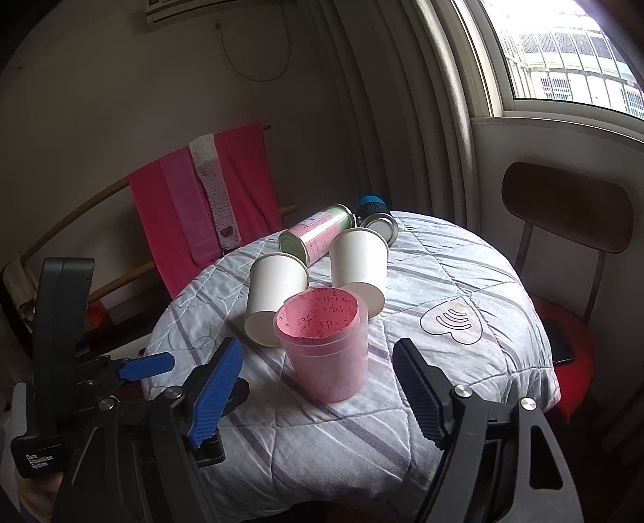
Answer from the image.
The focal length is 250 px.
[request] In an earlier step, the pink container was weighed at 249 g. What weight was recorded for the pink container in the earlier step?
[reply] 249 g
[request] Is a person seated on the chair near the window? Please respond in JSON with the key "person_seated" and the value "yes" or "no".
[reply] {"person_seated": "no"}
[request] Camera distance of the green-and-pink can @ (x=316, y=237)?
[reply] 38.5 cm
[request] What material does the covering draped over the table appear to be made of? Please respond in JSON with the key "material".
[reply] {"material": "fabric"}
[request] What's the distance from my viewpoint to the striped quilt @ (x=463, y=283)?
[reply] 25.7 cm
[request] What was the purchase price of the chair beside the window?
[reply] The price of the chair cannot be determined from the photo.
[request] What's the z-distance of the blue cap @ (x=371, y=199) from the camera?
[reply] 44.5 cm
